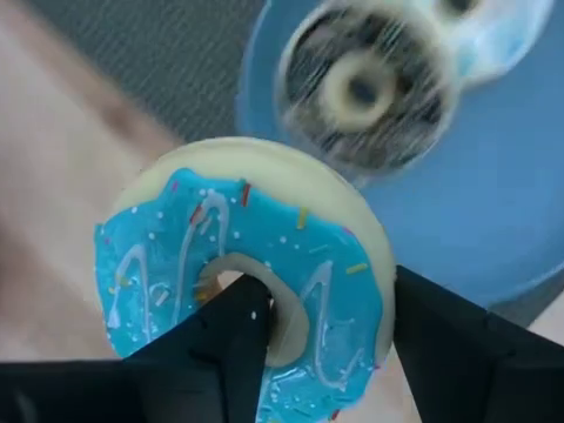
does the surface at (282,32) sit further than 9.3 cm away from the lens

yep

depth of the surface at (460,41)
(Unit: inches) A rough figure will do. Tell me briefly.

The surface at (460,41) lies at roughly 7 in from the camera.

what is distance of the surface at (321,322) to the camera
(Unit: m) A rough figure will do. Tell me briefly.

Relative to the camera, the surface at (321,322) sits at a depth of 0.09 m.

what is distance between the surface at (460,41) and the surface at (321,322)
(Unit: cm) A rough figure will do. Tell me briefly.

The real-world distance between the surface at (460,41) and the surface at (321,322) is approximately 15 cm.

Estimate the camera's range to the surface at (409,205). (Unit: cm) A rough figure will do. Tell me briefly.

The surface at (409,205) has a depth from the camera of 21 cm.

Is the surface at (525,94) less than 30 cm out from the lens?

yep

